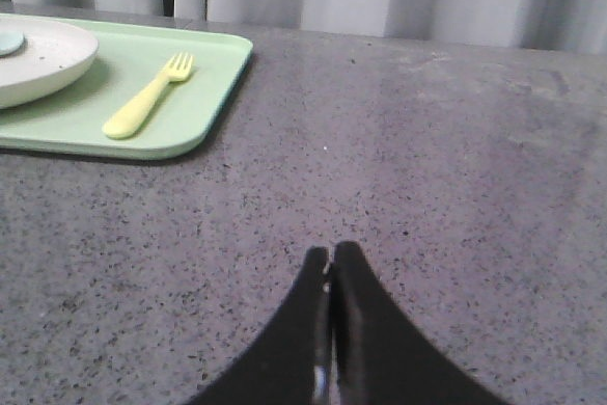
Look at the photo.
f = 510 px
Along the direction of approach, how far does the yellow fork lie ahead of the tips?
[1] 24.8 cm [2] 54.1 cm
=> [1] 24.8 cm
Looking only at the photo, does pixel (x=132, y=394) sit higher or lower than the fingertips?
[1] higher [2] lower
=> [2] lower
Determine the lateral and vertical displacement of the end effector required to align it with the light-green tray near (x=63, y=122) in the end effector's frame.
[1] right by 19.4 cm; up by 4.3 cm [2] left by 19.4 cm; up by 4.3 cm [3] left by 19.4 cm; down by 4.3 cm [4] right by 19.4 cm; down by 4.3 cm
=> [3] left by 19.4 cm; down by 4.3 cm
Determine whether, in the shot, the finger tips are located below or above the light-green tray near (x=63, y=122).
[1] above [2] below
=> [2] below
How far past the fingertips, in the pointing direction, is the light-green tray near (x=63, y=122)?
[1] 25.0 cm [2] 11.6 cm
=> [1] 25.0 cm
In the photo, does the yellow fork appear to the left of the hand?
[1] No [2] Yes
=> [2] Yes
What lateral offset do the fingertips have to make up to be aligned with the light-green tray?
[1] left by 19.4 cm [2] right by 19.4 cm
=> [1] left by 19.4 cm
